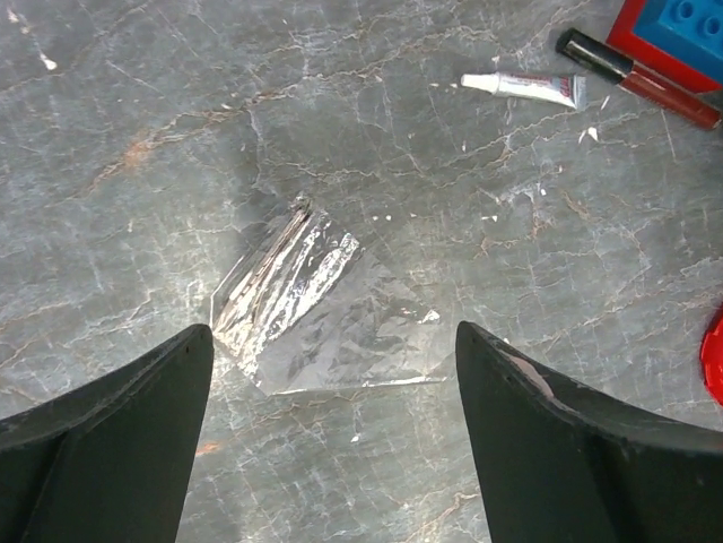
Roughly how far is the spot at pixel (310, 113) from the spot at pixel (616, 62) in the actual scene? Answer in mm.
About 162 mm, straight-line.
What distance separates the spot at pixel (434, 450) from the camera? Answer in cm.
I'd say 30.2 cm.
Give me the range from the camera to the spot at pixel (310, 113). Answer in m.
0.252 m.
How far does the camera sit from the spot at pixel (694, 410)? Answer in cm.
It's roughly 32.7 cm from the lens.
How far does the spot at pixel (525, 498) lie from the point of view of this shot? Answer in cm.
Approximately 9.5 cm.
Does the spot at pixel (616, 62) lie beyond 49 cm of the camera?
no
